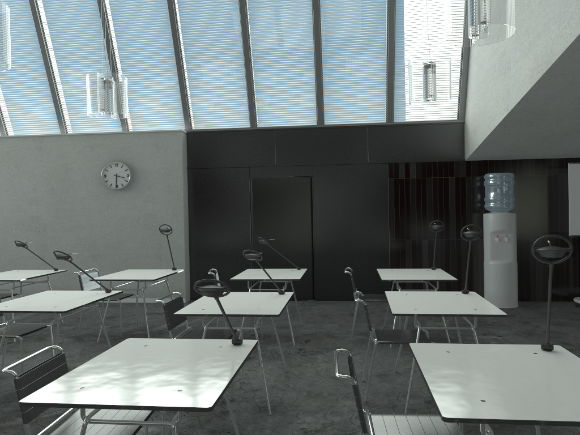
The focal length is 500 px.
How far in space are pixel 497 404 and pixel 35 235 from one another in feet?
24.5

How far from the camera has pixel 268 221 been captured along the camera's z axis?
23.7 feet

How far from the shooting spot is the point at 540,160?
6.94 m

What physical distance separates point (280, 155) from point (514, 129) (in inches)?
124

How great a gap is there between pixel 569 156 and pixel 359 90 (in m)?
2.98

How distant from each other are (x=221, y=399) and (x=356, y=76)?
4997 mm

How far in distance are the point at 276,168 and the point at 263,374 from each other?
4437 millimetres

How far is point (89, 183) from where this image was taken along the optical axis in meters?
7.49

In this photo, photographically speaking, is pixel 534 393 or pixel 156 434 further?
pixel 156 434

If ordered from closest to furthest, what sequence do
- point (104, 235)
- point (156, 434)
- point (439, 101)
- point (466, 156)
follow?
point (156, 434), point (439, 101), point (466, 156), point (104, 235)

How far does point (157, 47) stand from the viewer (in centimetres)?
720

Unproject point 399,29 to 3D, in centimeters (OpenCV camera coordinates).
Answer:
(148, -254, 680)

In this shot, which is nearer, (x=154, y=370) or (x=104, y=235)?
(x=154, y=370)

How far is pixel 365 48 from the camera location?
6923 mm

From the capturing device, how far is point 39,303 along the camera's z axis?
12.3ft

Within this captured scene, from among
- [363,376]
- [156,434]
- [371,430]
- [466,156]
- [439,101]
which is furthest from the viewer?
[466,156]

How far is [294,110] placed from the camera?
7.31 meters

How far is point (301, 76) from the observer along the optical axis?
7.13 meters

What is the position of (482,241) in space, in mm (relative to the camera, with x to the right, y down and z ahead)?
(2694, 337, 7037)

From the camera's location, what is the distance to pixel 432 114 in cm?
713

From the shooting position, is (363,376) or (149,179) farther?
(149,179)

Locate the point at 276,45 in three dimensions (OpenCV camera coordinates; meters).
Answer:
(-0.19, -2.41, 7.01)

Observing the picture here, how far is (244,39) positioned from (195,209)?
255 cm
